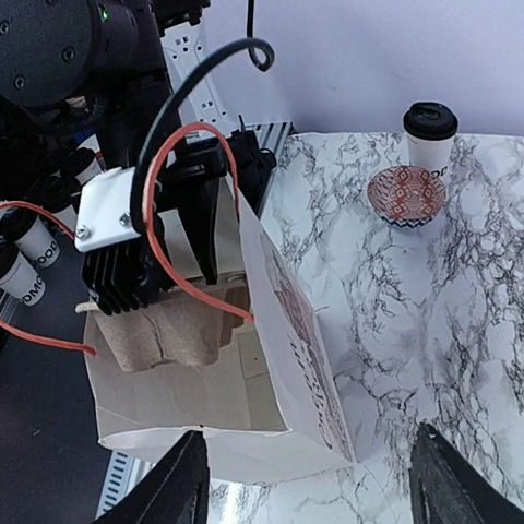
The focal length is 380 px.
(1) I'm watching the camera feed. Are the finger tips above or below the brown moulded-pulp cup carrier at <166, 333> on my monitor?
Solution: Below
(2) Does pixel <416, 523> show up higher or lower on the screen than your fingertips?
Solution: Lower
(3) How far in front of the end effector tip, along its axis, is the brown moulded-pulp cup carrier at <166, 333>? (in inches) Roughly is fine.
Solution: Roughly 3 in
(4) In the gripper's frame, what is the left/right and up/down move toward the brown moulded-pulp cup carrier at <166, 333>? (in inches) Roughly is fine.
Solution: Left by 3 in and down by 1 in
